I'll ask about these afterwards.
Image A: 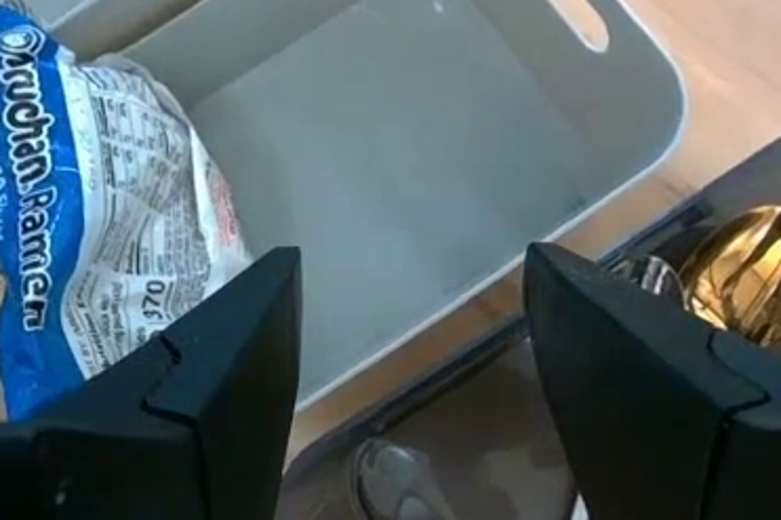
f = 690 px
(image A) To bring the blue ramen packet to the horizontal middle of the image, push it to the right.
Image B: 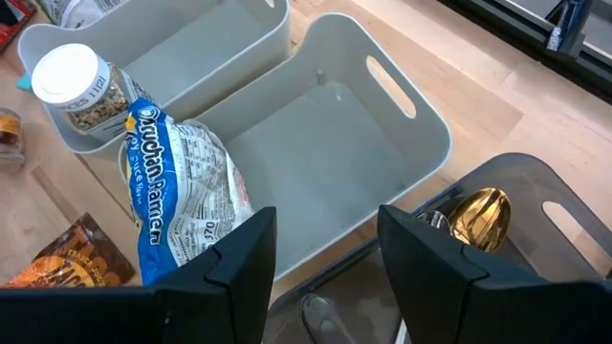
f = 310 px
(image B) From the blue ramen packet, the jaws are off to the right as seen in the photo.
